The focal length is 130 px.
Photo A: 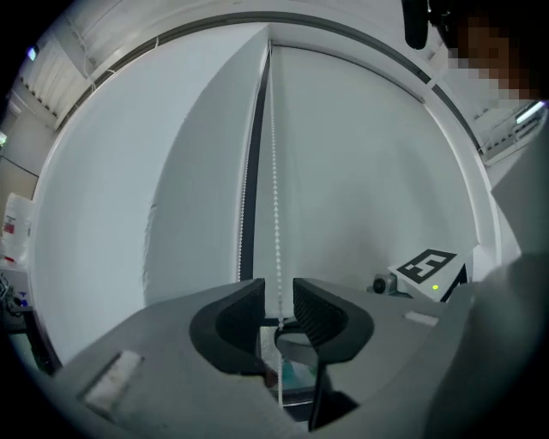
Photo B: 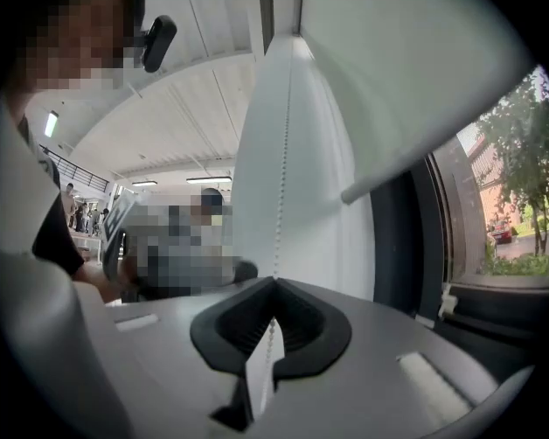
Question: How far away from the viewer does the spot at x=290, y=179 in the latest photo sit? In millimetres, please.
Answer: 201 millimeters

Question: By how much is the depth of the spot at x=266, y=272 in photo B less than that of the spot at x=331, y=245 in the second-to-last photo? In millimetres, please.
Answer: 62 millimeters

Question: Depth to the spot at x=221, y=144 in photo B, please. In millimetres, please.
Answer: 2252 millimeters

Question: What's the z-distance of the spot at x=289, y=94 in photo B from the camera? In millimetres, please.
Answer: 245 millimeters

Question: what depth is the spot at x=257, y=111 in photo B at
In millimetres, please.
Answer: 229 millimeters

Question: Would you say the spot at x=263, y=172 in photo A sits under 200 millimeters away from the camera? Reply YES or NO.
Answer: NO

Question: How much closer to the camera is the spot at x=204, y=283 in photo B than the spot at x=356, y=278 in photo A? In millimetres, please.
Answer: 141 millimeters

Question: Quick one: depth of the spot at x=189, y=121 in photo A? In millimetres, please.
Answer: 71 millimeters

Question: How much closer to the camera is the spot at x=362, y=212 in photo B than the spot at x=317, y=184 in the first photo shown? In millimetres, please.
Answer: 71 millimeters

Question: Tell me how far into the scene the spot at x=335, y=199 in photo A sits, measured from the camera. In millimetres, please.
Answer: 257 millimeters

